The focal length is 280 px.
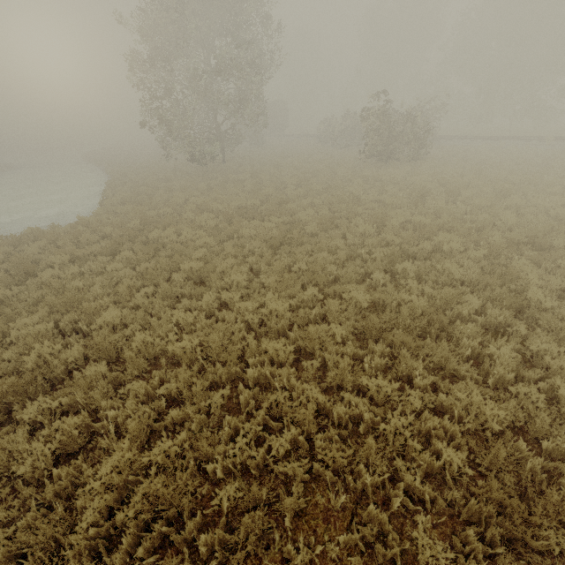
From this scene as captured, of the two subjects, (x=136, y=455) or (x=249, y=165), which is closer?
(x=136, y=455)

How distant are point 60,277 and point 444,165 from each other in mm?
21554

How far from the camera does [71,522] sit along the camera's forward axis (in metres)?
3.61

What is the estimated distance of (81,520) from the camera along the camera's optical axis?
11.7ft

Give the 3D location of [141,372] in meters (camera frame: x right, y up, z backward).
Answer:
(-2.86, -1.82, -5.74)

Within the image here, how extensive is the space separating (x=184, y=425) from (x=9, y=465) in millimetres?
2471

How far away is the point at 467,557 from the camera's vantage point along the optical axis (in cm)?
315

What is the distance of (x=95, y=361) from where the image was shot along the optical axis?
618 cm

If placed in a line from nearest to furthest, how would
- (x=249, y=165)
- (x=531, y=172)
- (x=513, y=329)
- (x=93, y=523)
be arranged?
(x=93, y=523) < (x=513, y=329) < (x=531, y=172) < (x=249, y=165)

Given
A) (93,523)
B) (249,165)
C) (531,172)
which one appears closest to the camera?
(93,523)

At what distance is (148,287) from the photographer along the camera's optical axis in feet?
26.6

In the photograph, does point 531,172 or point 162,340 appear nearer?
point 162,340

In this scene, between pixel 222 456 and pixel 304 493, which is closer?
pixel 304 493

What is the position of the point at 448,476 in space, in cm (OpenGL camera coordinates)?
(212, -247, -360)

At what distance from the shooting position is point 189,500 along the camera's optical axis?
3.68 metres

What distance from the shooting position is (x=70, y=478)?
3.90 meters

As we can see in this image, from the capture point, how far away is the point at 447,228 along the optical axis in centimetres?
1012

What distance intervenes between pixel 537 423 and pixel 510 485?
101cm
